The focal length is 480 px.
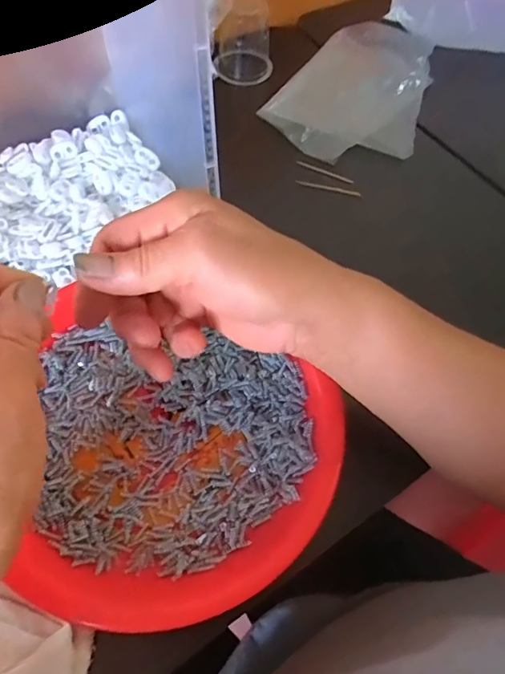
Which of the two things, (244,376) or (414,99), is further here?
(414,99)

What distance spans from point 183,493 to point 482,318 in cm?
36.8

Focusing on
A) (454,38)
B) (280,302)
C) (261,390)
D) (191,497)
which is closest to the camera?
(280,302)

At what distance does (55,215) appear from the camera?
382 millimetres

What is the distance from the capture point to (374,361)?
25.5 cm

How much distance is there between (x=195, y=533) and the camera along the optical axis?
0.283 m

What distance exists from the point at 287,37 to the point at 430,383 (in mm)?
462

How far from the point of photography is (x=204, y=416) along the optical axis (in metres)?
0.314

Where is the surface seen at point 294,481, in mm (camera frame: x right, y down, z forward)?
(26, 88, 294)

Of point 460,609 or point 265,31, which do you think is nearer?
point 460,609

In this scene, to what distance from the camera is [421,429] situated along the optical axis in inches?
10.92

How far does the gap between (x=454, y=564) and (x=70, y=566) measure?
0.378 metres

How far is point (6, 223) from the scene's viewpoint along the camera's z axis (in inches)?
14.51

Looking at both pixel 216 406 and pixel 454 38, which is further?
pixel 454 38

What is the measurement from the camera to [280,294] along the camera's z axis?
0.229 metres

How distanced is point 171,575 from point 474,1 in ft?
2.005

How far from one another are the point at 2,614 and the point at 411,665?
212mm

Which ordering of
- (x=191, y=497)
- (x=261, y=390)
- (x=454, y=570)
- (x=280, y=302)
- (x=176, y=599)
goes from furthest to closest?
(x=454, y=570) → (x=261, y=390) → (x=191, y=497) → (x=176, y=599) → (x=280, y=302)

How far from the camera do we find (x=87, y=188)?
0.400m

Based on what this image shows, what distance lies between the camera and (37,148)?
0.395 meters

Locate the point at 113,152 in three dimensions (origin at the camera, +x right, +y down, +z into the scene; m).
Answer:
(-0.115, -0.152, 0.400)

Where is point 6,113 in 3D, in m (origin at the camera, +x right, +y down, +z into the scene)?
(-0.198, -0.180, 0.390)

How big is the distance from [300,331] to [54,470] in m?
0.174
